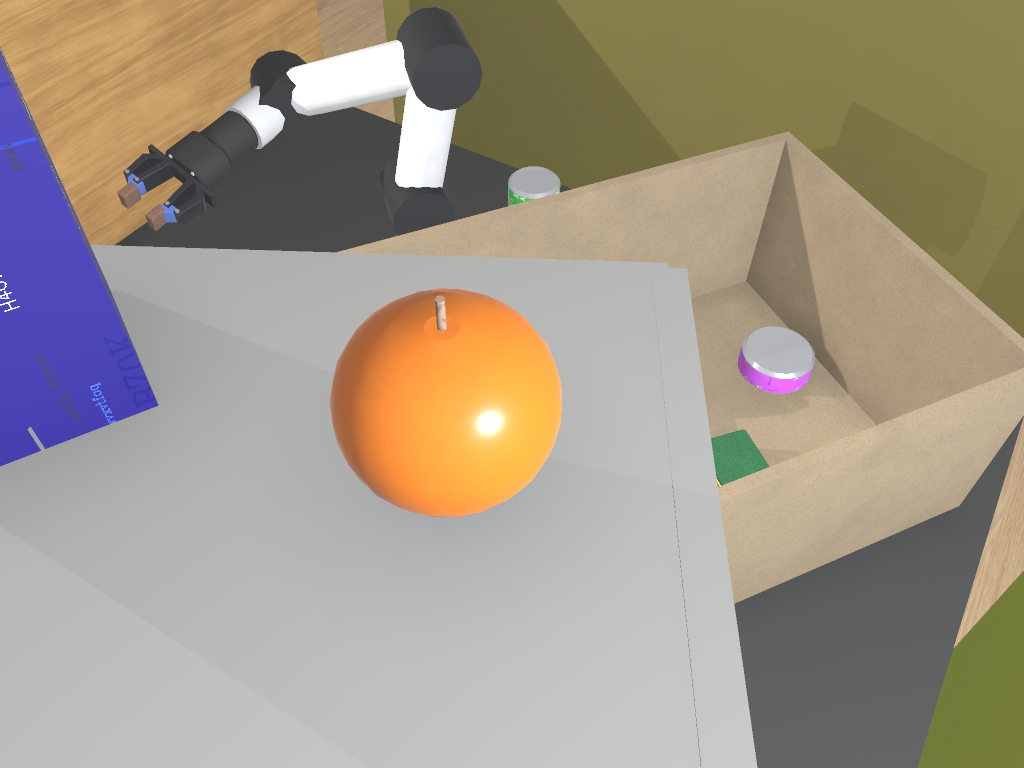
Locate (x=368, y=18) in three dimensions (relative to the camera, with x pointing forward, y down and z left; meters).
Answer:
(3.295, -1.366, 0.536)

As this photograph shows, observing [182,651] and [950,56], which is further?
[950,56]

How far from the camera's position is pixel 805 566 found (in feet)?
2.870

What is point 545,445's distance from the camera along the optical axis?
0.782 feet

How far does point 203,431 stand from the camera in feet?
0.923

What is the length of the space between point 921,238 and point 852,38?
30.9 cm

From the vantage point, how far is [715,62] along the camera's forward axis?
1.264 metres

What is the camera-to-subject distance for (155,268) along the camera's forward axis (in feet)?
1.088

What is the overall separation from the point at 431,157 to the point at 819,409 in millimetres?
534

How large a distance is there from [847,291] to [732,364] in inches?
6.22

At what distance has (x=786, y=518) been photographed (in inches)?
30.07

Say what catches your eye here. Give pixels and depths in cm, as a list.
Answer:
- can (776, 359): 102.9 cm

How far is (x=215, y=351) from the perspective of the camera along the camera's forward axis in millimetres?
304

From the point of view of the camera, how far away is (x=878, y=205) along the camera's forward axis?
4.174ft

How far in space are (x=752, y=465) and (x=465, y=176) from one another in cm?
64.3

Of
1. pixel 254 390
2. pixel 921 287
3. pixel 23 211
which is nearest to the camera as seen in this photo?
pixel 23 211

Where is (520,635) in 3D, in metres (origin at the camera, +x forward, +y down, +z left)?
(0.237, 0.068, -0.002)

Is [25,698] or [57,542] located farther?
[57,542]
